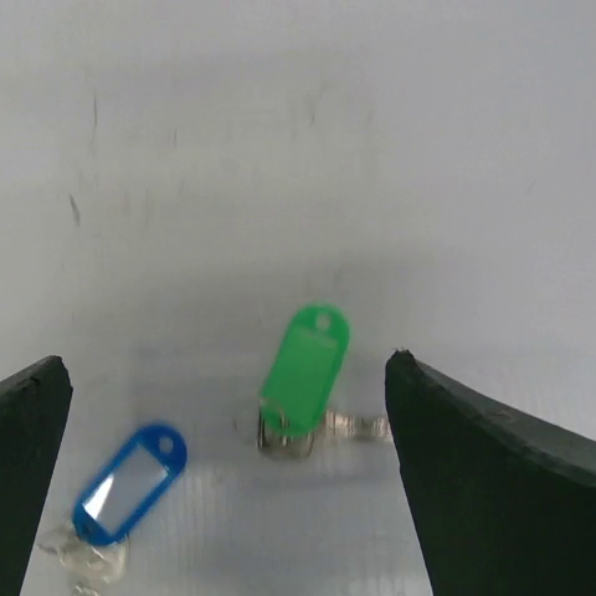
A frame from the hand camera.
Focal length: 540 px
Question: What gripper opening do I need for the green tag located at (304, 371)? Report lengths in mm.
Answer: roughly 21 millimetres

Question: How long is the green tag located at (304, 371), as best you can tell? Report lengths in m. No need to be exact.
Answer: Around 0.05 metres, longest side.

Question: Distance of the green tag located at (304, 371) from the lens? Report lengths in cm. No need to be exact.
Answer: 18 centimetres, roughly.

